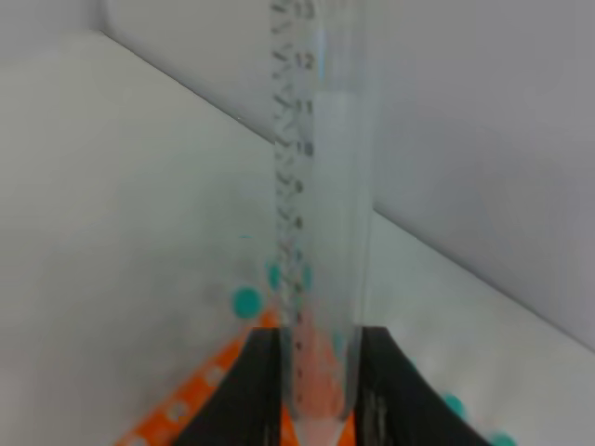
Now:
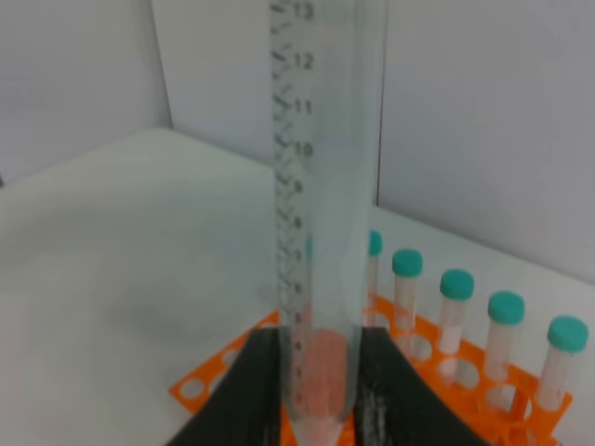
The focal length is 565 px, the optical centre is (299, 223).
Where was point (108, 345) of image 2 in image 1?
[25, 343]
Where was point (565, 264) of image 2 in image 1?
[493, 275]
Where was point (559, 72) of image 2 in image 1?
[525, 108]
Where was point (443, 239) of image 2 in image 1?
[382, 226]
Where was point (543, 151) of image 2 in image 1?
[493, 176]
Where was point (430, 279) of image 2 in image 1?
[362, 278]
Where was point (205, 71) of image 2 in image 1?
out of view
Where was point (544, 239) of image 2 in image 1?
[478, 249]
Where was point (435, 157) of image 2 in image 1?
[385, 147]
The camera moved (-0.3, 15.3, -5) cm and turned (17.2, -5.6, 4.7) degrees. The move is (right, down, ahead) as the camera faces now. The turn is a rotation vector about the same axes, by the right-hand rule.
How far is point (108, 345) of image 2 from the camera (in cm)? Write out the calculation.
In image 1: (25, 343)
Lens distortion: small
With the camera's turn undone = (25, 343) rotated by (-17.2, 5.6, -4.7) degrees = (80, 551)
Shift in y = 551 - 345 = 206 px
Pixels from centre = 551 - 223 = 328 px
Depth = (focal length * move down - pixels from centre * move ahead) / shift = (565 * 15.3 - 328 * (-5)) / 206 = (8644.5 - (-1640)) / 206 = 10284.5 / 206 = 49.9 cm
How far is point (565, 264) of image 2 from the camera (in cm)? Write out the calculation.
In image 1: (493, 275)
Lens distortion: small
With the camera's turn undone = (493, 275) rotated by (-17.2, 5.6, -4.7) degrees = (586, 442)
Shift in y = 442 - 264 = 178 px
Pixels from centre = 442 - 223 = 219 px
Depth = (focal length * move down - pixels from centre * move ahead) / shift = (565 * 15.3 - 219 * (-5)) / 178 = (8644.5 - (-1095)) / 178 = 9739.5 / 178 = 54.7 cm
